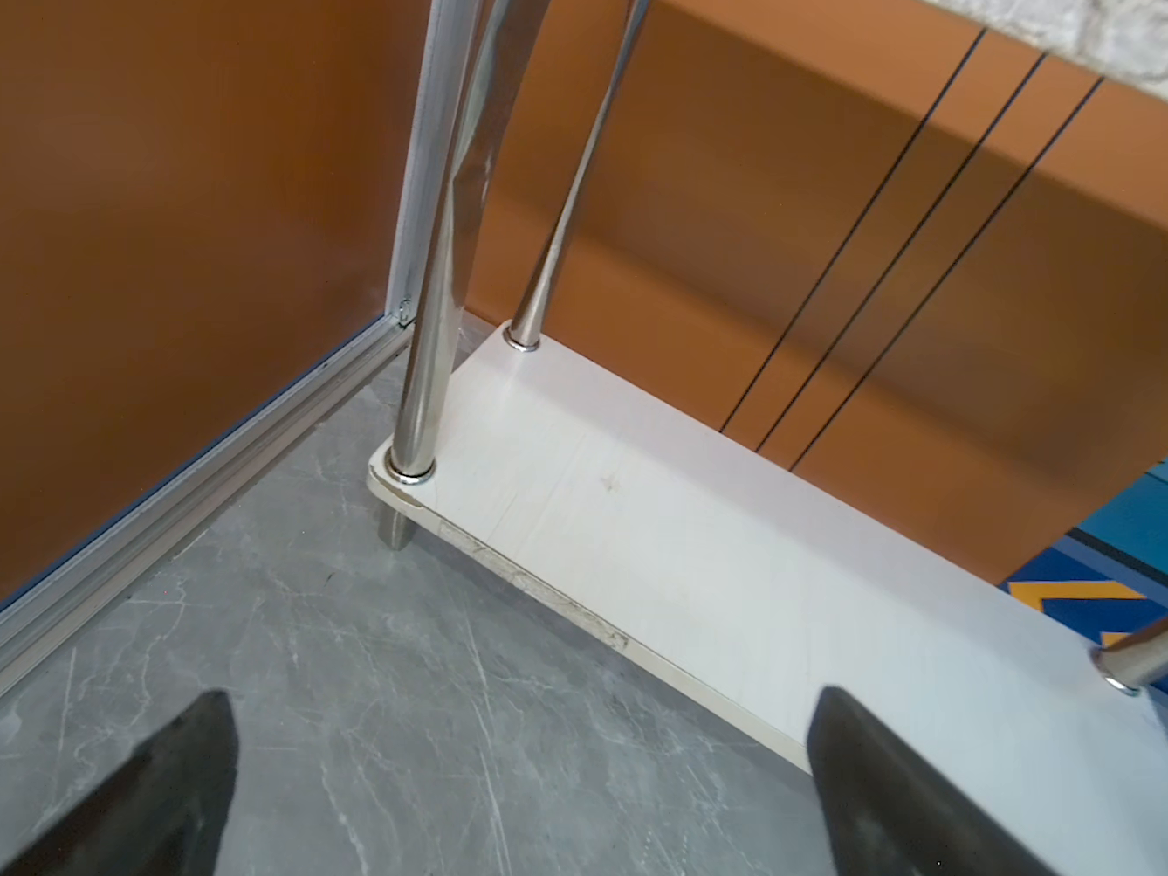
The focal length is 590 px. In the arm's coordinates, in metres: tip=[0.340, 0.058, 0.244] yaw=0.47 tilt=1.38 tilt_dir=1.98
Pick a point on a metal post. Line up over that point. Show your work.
Metal post: pixel (525, 319)
Going straight down, the gripper lands: below the picture
Gap right in the picture ≈ 0.047 m
Gap up in the picture ≈ 0.338 m
Picture right, in the arm's axes = (cos(yaw), sin(yaw)) = (cos(0.47), sin(0.47)) = (0.892, 0.453)
Picture up, in the arm's axes = (-sin(yaw), cos(yaw)) = (-0.453, 0.892)
Move = gap right × picture right + gap up × picture up = 0.047 × (0.892, 0.453) + 0.338 × (-0.453, 0.892) = (-0.111, 0.323) m
New position = tip + move = (0.340, 0.058) + (-0.111, 0.323) = (0.229, 0.381) m
Length of the move = √((-0.111)² + 0.323²) = 0.342 m
Lined up before moving (within 0.02 m)? 0.342 ≥ 0.02, so no
